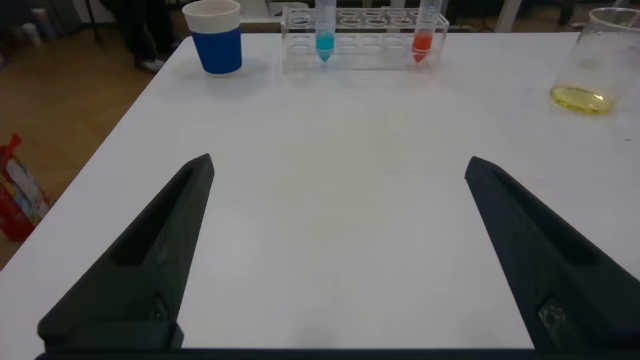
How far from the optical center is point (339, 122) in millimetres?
398

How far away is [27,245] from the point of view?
10.46 inches

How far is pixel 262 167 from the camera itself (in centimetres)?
33.6

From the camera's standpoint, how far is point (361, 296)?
0.772 feet

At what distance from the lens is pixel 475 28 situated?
2719 mm

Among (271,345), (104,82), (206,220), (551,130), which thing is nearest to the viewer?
(271,345)

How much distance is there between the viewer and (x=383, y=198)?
1.002ft

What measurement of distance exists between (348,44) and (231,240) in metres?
0.40

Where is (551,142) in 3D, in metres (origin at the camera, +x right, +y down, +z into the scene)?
(0.274, -0.042, 0.369)

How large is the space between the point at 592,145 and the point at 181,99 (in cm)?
51.0

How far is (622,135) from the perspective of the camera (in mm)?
380

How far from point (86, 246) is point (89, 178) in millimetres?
90

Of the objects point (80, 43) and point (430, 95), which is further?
point (80, 43)

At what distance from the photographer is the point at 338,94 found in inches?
17.62

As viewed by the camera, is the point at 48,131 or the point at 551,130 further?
the point at 48,131

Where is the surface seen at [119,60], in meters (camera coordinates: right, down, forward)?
(-1.377, -0.839, 2.261)

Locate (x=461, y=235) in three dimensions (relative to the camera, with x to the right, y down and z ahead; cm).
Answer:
(12.5, 4.8, 27.4)

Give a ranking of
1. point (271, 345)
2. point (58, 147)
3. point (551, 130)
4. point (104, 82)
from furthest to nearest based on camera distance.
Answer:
point (104, 82) → point (58, 147) → point (551, 130) → point (271, 345)

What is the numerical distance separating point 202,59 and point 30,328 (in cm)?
37.6

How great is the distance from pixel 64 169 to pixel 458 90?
1636 millimetres

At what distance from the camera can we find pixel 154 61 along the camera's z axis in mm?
2097

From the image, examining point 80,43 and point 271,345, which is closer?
point 271,345

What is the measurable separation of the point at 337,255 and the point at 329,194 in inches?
2.67
